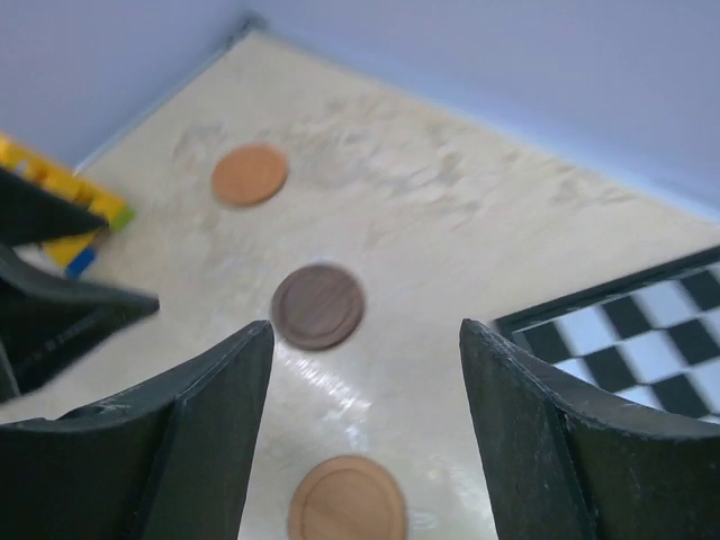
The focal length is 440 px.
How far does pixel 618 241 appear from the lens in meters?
0.417

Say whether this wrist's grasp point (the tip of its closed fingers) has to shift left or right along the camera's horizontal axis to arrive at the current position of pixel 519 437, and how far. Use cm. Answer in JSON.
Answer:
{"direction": "right", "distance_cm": 3.3}

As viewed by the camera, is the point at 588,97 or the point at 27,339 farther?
the point at 588,97

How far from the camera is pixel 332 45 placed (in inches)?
24.39

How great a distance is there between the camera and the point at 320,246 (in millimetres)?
459

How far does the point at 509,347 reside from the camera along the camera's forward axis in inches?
4.52

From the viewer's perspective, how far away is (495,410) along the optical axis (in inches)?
4.28

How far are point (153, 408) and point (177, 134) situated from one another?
57.9cm

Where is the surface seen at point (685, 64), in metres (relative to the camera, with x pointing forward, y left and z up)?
(0.367, -0.266, 0.178)

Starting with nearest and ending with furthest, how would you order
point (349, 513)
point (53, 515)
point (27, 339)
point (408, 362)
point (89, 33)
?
point (53, 515)
point (27, 339)
point (349, 513)
point (408, 362)
point (89, 33)

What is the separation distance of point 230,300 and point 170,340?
68mm

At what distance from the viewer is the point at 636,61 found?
39.0cm

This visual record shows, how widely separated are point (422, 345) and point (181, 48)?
576 mm

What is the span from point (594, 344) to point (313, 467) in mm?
248

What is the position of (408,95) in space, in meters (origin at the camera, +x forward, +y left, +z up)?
(0.551, -0.050, 0.227)

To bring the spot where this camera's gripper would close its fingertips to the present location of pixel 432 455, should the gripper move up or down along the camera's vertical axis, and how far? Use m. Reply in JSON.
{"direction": "down", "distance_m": 0.124}

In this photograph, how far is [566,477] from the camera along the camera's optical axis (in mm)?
70

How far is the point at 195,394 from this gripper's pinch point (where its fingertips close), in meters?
0.072

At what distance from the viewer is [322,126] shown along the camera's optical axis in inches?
21.37

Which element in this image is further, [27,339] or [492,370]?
[27,339]

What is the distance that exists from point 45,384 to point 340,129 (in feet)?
1.364

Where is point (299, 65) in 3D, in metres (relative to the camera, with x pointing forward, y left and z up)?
(0.607, 0.095, 0.291)

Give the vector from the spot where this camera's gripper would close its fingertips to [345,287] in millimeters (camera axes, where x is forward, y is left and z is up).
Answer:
(280, 21, 8)

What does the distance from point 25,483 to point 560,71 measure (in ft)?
1.674

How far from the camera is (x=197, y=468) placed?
8.6 cm

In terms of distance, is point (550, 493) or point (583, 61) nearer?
point (550, 493)

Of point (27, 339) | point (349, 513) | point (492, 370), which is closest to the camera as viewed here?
point (492, 370)
